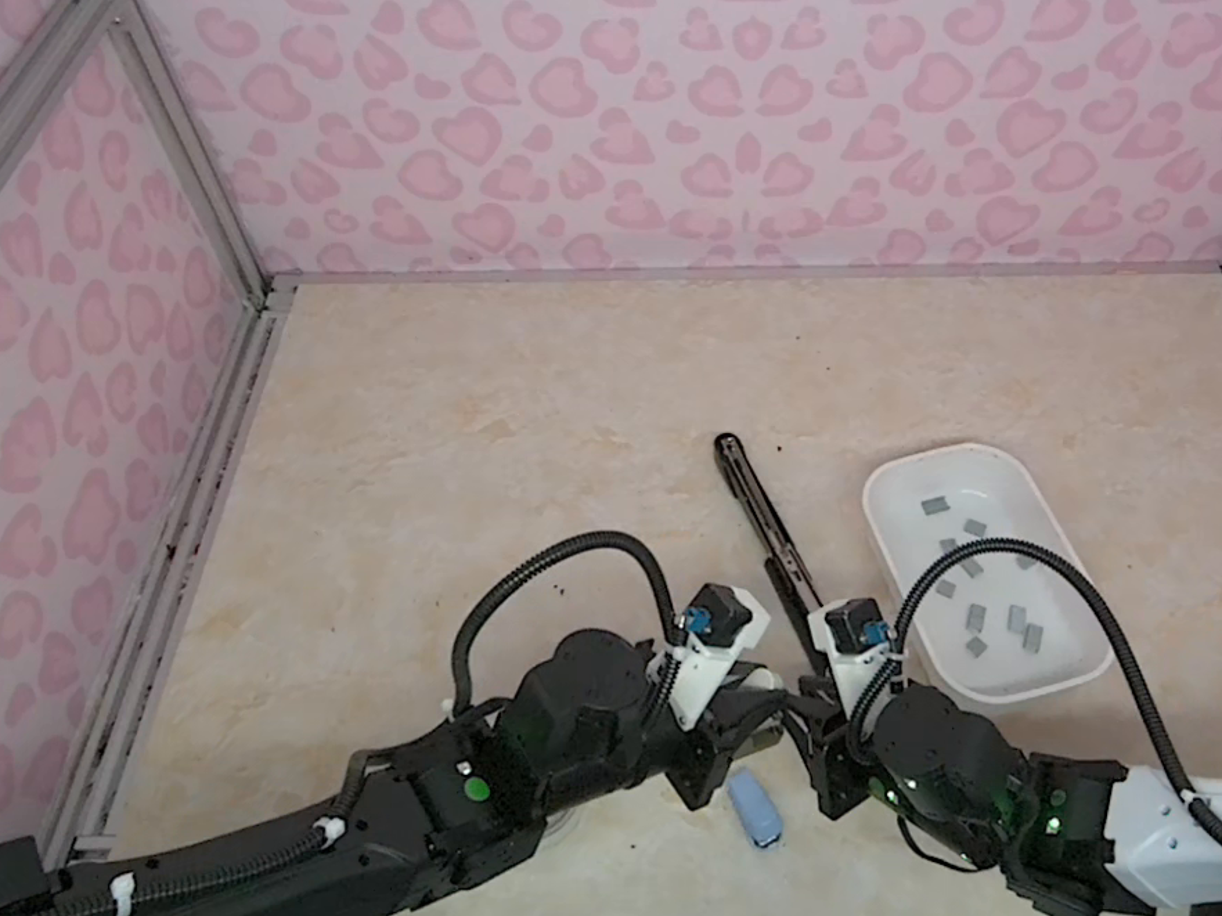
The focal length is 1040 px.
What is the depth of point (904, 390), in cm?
112.7
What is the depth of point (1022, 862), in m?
0.61
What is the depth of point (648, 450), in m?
1.08
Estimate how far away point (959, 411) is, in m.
1.11
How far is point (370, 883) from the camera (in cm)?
53.7
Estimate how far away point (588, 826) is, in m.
0.84
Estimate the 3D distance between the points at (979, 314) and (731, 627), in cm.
66.4
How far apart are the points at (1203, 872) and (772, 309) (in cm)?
76.0
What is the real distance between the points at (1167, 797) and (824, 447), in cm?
54.3
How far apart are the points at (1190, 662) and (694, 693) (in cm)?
51.2
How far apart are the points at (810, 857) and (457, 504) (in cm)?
46.7
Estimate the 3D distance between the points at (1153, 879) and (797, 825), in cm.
33.0
